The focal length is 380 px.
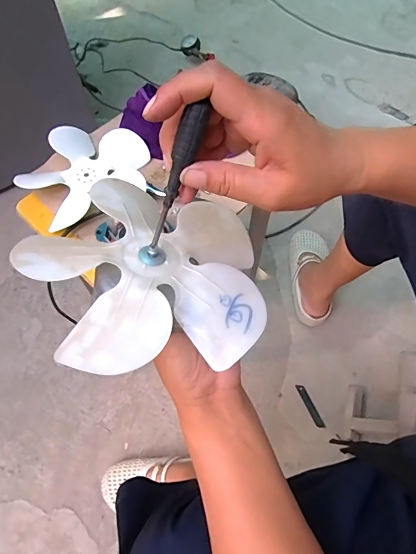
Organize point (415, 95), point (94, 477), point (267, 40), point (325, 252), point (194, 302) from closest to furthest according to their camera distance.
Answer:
point (194, 302)
point (94, 477)
point (325, 252)
point (415, 95)
point (267, 40)

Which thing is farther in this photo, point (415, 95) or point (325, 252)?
point (415, 95)

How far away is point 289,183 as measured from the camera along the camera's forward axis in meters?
0.24

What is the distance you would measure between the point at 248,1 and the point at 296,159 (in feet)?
5.19

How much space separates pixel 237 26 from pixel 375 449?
1484mm

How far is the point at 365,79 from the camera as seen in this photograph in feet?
4.17

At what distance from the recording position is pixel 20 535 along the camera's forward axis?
2.418 feet

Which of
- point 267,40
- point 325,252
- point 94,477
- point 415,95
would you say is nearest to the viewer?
point 94,477

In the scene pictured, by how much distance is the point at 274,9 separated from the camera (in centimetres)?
144.9

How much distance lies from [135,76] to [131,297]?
1271 millimetres

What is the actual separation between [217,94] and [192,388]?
0.20 m

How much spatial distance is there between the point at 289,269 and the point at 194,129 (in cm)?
76.6

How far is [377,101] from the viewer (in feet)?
4.07

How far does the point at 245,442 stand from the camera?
291mm

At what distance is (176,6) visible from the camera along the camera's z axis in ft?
4.86

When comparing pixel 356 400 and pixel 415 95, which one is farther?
pixel 415 95

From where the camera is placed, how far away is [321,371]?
869mm

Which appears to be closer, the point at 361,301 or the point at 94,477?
the point at 94,477

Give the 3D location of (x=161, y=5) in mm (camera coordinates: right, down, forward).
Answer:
(-180, -1065, 1495)

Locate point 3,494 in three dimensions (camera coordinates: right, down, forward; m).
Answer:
(-0.410, 0.436, 0.765)

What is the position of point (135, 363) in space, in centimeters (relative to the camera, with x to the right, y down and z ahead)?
(-4.3, 5.2, 22.8)

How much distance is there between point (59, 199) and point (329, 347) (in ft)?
2.19

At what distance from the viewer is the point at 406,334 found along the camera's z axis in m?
0.90
